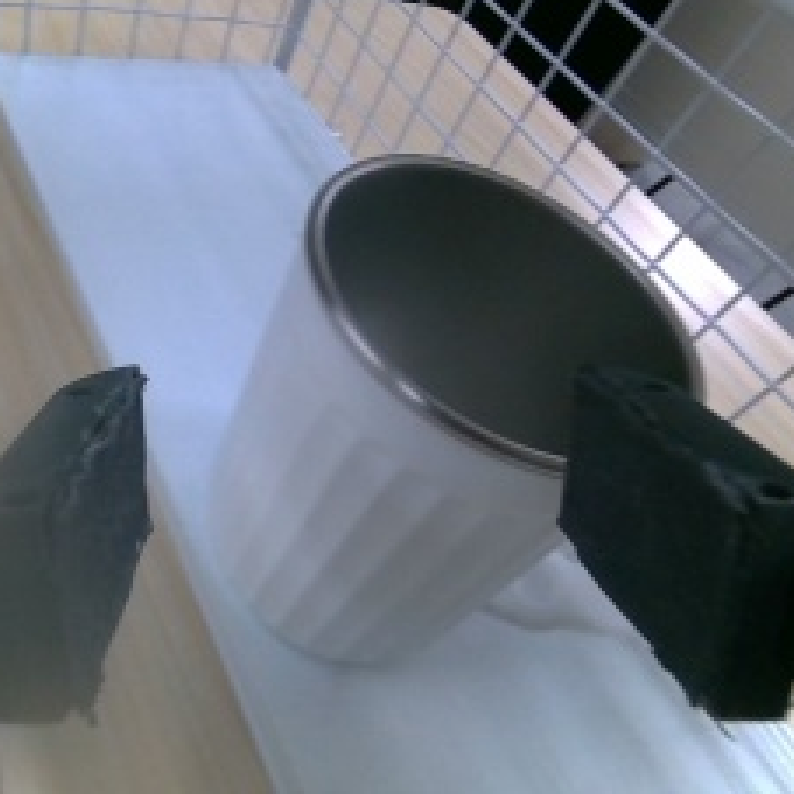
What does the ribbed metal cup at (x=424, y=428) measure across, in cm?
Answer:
about 7.4cm
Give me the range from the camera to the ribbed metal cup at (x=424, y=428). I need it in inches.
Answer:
about 5.2in
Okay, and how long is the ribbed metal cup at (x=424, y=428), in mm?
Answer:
about 120mm
